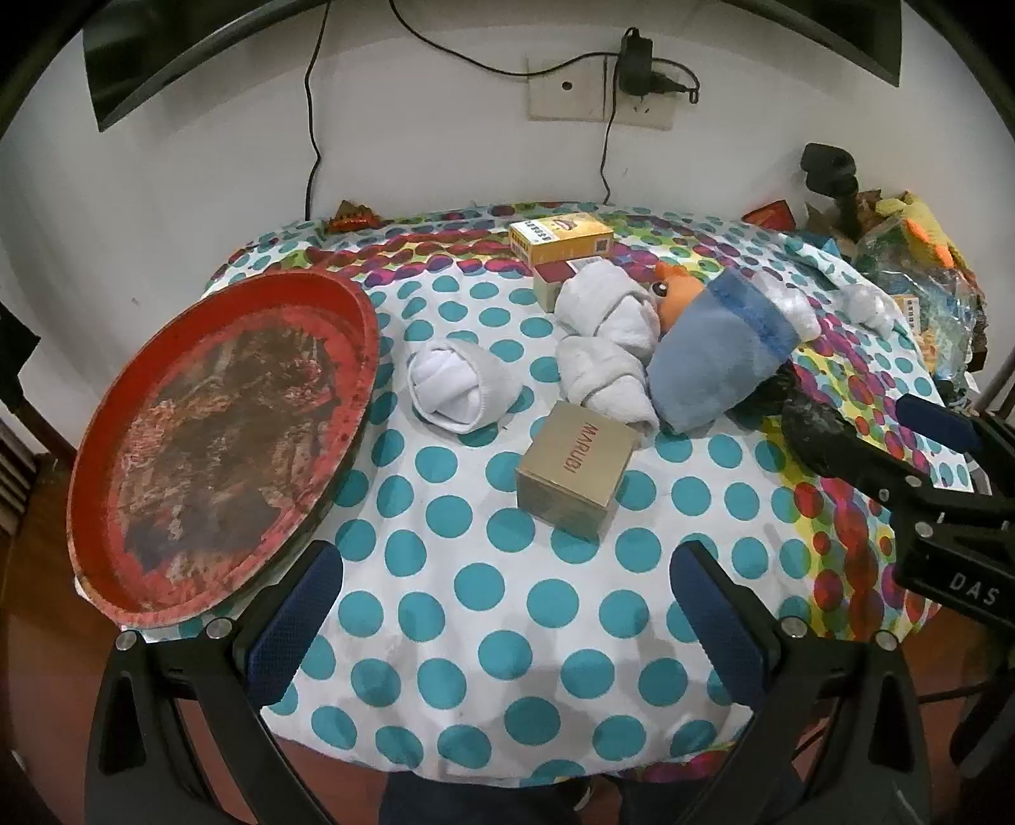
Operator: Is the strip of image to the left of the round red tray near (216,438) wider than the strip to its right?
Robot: no
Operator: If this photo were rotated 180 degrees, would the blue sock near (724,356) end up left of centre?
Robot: yes
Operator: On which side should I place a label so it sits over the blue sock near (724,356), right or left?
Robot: right
